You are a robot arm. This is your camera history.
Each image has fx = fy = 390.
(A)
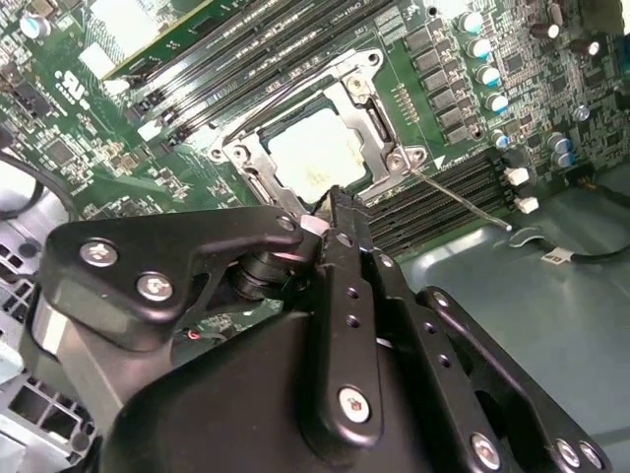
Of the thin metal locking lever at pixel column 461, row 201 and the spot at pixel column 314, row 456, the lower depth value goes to the spot at pixel column 314, row 456.
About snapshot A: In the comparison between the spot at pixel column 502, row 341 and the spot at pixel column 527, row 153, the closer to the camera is the spot at pixel column 502, row 341.
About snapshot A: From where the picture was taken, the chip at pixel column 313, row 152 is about 203 mm away.
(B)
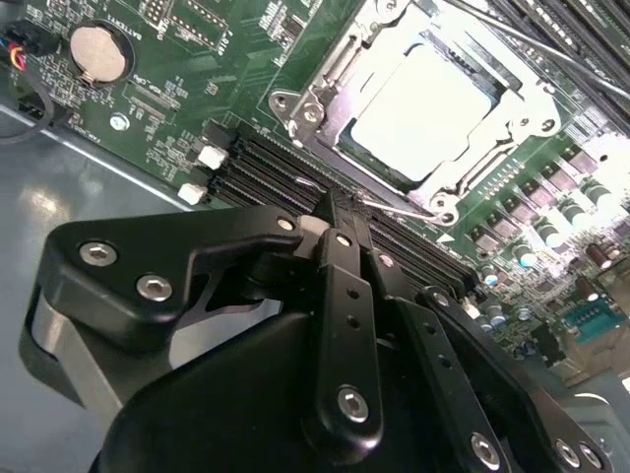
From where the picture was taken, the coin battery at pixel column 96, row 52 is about 143 mm away.
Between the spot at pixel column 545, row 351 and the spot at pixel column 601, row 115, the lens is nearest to the spot at pixel column 601, row 115.
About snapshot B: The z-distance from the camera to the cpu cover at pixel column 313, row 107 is 152 mm.
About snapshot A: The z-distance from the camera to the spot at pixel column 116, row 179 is 220 mm.
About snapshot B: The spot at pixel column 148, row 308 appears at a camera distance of 66 mm.
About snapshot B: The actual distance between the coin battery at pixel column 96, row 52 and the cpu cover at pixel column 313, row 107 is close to 83 mm.
